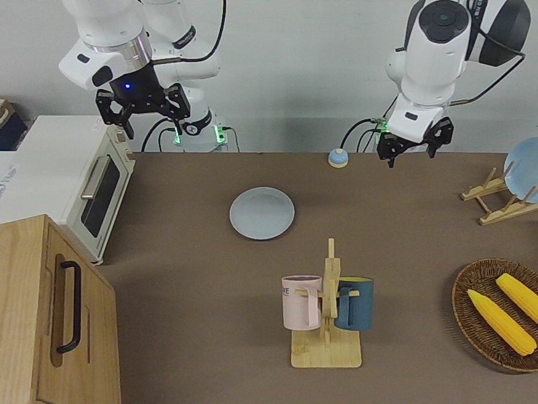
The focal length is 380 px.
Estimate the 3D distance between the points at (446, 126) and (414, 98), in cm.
15.7
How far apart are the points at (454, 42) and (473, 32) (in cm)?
8.5
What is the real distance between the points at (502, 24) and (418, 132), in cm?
19.2
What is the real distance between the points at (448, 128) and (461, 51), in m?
0.21
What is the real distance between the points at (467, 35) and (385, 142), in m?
0.24
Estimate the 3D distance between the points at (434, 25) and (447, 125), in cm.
25.3
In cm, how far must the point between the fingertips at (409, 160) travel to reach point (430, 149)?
4.8
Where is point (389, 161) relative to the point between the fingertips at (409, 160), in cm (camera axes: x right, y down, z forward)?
-5.2, 0.7, -2.6
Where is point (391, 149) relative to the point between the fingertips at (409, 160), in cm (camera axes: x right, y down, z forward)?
-5.0, -1.7, -4.1
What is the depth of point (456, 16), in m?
0.52
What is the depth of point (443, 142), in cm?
79.1
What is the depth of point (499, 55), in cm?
58.6
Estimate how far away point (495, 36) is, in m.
0.57
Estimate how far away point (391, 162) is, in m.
0.81
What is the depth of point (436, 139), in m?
0.79
